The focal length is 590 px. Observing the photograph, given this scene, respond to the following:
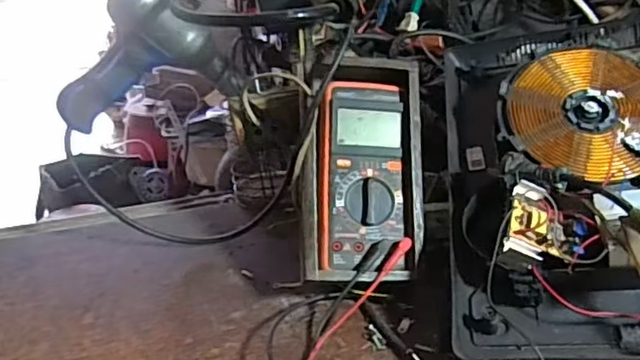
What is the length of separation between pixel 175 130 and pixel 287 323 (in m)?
1.72

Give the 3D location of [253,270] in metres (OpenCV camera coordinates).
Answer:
(-0.062, 0.088, 0.579)

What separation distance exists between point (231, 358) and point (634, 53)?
0.49m

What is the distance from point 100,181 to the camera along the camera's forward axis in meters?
2.28

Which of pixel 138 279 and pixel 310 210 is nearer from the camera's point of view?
pixel 310 210

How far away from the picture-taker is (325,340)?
1.565 feet

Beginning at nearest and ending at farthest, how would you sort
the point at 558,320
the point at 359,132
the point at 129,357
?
1. the point at 558,320
2. the point at 129,357
3. the point at 359,132

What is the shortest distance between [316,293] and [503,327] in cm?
17.2

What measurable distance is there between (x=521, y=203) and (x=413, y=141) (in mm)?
123

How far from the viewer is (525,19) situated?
78.9 cm

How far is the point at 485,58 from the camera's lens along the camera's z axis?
0.63 meters

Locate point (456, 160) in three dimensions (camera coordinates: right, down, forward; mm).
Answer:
(129, -19, 541)

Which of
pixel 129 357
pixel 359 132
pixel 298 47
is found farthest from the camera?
pixel 298 47

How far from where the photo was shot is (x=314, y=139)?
20.27 inches

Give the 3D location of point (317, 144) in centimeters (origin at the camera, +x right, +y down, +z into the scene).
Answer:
(0.0, -3.1, 51.7)

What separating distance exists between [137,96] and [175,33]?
2.13 m

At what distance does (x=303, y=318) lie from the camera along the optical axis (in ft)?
1.68

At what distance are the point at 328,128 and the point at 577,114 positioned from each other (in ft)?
0.74

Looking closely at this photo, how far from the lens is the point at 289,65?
24.39 inches

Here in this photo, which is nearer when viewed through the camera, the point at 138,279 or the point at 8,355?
the point at 8,355

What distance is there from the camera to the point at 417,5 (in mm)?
743

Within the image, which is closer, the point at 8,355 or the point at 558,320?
the point at 558,320

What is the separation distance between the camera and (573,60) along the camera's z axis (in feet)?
1.76
